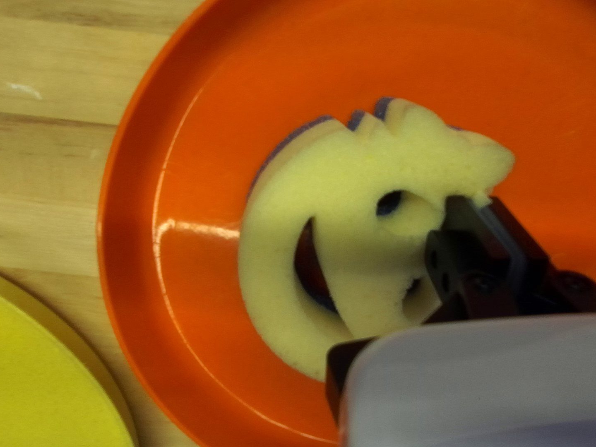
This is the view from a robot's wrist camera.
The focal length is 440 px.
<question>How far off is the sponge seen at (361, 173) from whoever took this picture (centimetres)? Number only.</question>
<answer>14.9</answer>
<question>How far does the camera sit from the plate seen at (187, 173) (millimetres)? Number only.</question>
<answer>182</answer>
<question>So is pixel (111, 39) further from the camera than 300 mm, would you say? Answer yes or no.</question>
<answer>No</answer>
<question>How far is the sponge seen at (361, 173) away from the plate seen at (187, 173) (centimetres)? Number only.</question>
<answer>7.5</answer>
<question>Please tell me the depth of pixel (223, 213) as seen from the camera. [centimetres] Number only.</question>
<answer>18.7</answer>
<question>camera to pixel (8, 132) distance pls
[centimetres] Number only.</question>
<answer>18.1</answer>
